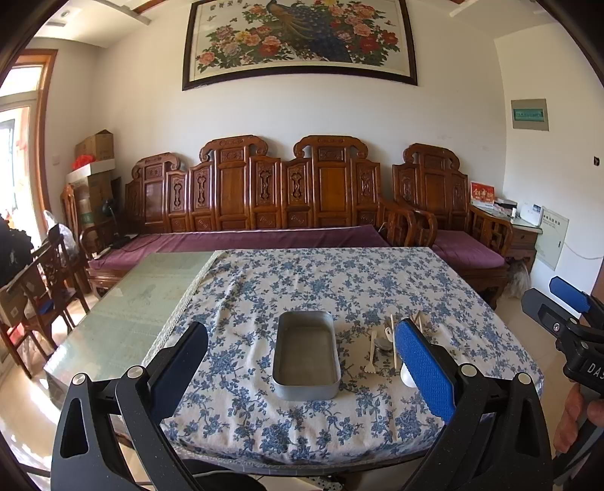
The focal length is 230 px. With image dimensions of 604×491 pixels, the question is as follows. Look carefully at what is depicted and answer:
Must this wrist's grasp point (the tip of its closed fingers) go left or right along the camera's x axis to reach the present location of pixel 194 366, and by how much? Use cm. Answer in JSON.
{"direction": "left", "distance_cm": 5.1}

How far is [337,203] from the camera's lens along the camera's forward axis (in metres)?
1.557

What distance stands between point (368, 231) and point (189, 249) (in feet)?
3.734

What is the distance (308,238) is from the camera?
55.02 inches

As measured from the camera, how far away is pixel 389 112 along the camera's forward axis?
1372 millimetres

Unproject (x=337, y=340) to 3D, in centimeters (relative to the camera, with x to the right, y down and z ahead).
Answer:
(8.4, 19.4, 51.2)

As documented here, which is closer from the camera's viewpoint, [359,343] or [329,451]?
[329,451]

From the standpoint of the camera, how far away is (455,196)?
4.914 ft

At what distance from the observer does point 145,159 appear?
58.33 inches

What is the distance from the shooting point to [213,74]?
4.083 ft

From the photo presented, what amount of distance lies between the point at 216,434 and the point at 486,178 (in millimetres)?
2348

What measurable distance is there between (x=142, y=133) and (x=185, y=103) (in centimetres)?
46.4

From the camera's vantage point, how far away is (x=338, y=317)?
58.7 centimetres

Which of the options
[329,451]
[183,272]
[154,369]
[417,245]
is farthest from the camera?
[417,245]

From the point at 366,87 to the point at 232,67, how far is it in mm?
999

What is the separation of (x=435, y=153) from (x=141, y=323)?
1988mm

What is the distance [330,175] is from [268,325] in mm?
1234

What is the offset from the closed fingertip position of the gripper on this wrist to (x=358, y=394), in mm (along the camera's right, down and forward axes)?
(107, 224, 242)

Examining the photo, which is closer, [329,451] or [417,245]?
[329,451]

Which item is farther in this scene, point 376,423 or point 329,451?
point 376,423

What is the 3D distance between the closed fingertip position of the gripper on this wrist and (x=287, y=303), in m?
0.526

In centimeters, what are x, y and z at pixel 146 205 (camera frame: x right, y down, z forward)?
(-129.3, -43.0, 158.5)

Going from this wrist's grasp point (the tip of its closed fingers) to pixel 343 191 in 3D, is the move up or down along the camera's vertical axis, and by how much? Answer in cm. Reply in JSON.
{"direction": "up", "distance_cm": 48.4}

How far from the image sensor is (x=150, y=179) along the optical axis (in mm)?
1535

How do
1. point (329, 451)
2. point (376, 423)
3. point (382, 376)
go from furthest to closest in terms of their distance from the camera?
point (382, 376) > point (376, 423) > point (329, 451)

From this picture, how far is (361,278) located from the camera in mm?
757

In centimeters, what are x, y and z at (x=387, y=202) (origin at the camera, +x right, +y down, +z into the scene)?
(54.5, -34.4, 137.1)
